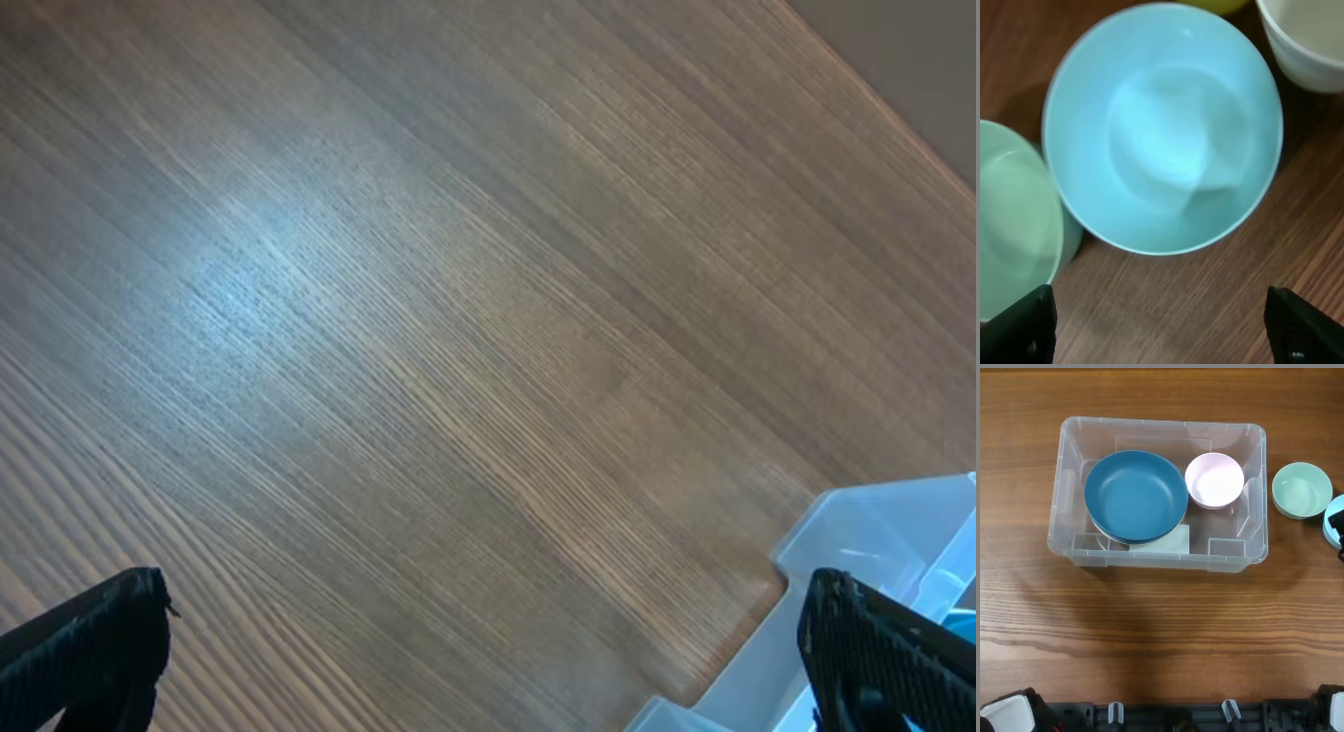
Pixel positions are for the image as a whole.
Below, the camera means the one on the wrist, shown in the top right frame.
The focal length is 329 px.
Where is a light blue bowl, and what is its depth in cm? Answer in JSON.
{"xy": [1163, 127], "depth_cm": 20.3}
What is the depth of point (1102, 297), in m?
0.223
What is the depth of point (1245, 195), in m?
0.169
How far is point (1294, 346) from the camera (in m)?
0.077
